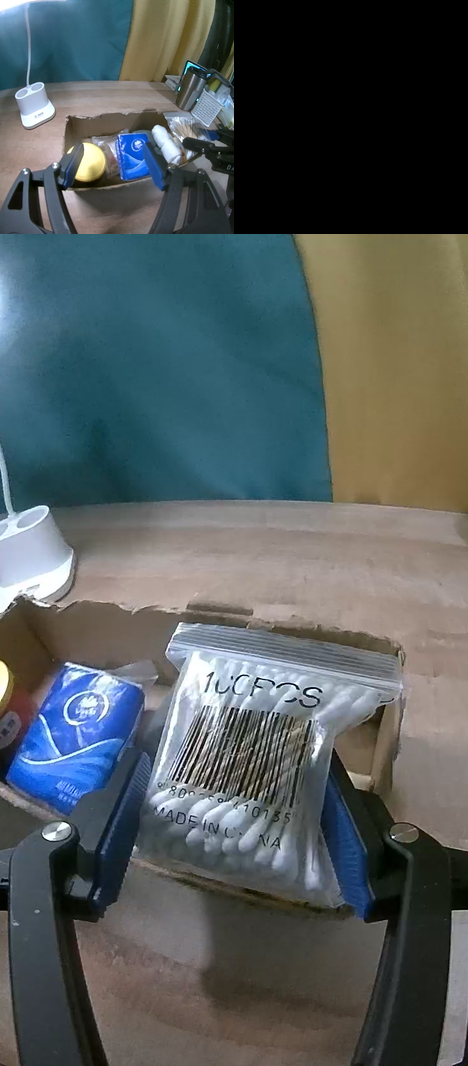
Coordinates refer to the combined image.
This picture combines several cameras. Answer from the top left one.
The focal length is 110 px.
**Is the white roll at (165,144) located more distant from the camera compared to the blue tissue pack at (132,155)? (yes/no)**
Yes.

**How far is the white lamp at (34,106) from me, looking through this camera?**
I'd say 23.1 cm.

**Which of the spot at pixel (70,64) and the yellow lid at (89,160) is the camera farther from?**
Probably the spot at pixel (70,64).

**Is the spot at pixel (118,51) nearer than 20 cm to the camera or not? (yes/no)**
No.

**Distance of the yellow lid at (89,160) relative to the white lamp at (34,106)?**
It's about 22.1 cm.

